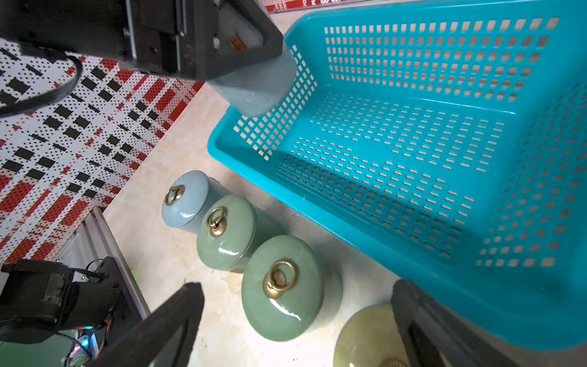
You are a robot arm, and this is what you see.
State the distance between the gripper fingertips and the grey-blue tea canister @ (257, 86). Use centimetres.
Around 15 centimetres.
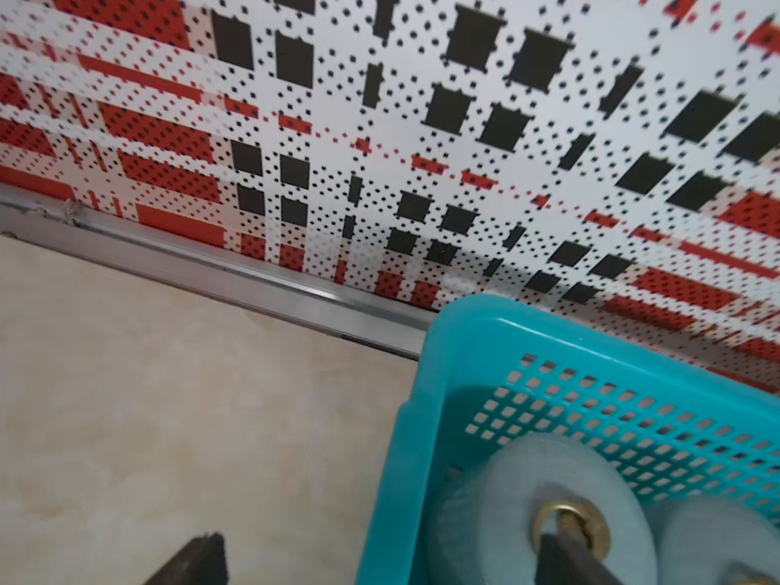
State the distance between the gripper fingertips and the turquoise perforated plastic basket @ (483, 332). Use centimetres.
Around 12 centimetres.
